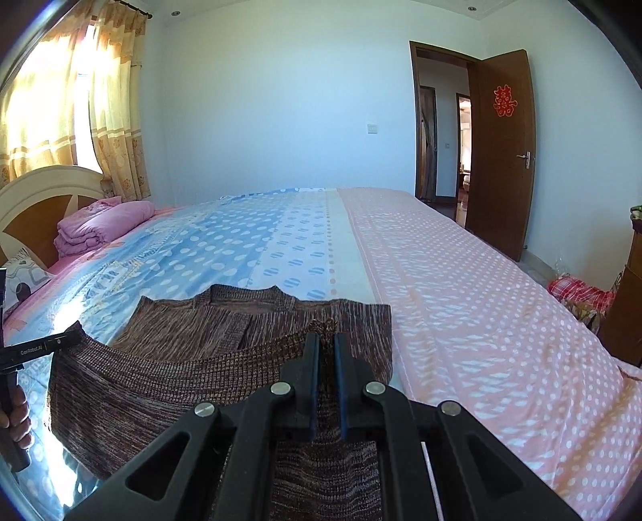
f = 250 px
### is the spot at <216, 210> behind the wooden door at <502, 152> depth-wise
Nope

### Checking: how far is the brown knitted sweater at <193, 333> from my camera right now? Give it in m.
0.312 metres

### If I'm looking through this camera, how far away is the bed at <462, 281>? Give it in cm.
40.5 centimetres

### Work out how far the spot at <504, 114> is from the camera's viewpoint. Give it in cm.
141.1 centimetres

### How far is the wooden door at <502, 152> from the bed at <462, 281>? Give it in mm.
2203 millimetres

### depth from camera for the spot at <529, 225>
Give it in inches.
62.0 inches

